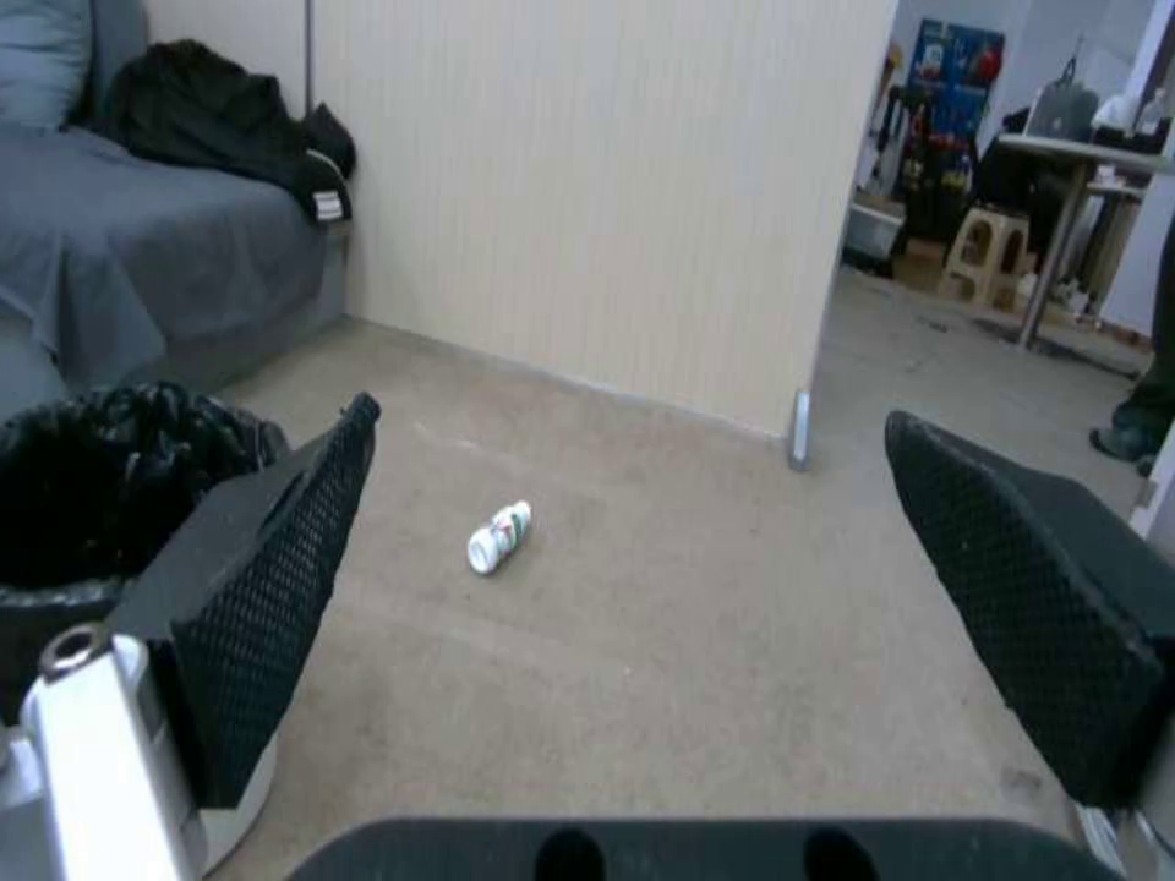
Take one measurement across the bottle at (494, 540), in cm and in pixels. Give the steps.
Actual size: about 13.4 cm
Edges: (470, 566), (530, 505)
Size in pixels = sqrt((530 - 470)^2 + (566 - 505)^2) = 86 px
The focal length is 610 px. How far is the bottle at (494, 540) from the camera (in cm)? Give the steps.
Depth = focal length * actual size / size in pixels = 610 * 13.4 / 86 = 95.0 cm
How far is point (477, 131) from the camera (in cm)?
144.9
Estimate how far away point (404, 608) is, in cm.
81.8
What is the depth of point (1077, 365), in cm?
292.3
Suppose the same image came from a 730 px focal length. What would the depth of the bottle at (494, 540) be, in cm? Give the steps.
Depth = focal length * actual size / size in pixels = 730 * 13.4 / 86 = 113.7 cm
